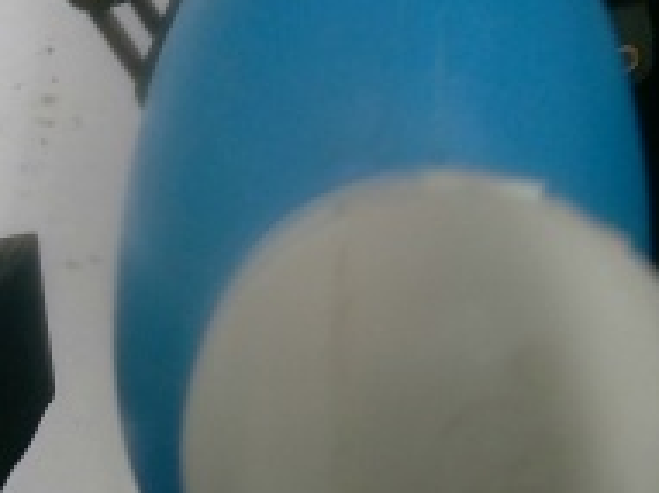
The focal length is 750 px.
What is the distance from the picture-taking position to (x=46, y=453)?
1.145 feet

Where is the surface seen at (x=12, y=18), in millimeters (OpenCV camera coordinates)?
(-146, -104, 331)

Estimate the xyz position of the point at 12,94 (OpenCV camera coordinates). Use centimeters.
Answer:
(-14.6, -7.0, 33.4)

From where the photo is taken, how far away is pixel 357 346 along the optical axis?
4.6 centimetres

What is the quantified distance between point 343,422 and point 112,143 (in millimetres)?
318

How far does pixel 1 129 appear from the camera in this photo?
334mm

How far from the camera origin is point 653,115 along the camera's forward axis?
0.481 m

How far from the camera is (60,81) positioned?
0.336m

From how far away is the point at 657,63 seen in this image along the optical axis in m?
0.470

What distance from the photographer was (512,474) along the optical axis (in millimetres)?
45

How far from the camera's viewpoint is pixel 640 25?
0.417ft

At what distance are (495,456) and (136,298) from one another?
4.5 cm

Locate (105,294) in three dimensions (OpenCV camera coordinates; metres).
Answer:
(-0.105, 0.023, 0.347)

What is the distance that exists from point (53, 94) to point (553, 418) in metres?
0.333

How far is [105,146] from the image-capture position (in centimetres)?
34.1
